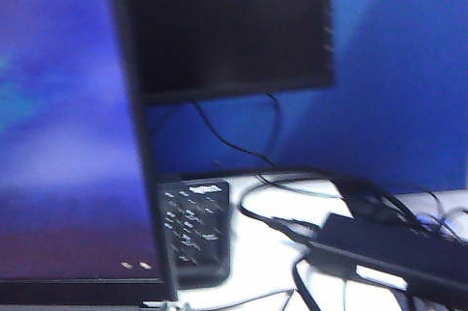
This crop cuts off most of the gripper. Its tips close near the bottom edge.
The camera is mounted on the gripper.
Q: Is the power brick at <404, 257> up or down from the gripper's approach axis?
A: down
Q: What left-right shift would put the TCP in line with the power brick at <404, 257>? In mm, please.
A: 150mm right
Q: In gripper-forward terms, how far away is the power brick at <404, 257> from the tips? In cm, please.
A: 18.2cm
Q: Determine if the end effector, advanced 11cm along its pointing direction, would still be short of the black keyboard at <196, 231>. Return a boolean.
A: true
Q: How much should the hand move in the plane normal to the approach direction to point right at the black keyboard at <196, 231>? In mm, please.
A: 14mm left and 206mm down
